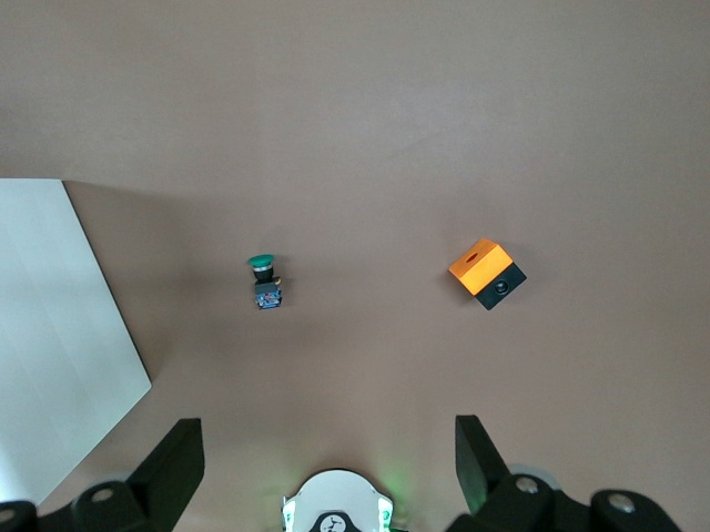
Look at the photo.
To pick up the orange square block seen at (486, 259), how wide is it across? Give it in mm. about 72 millimetres
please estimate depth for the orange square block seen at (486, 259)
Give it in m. about 0.591 metres
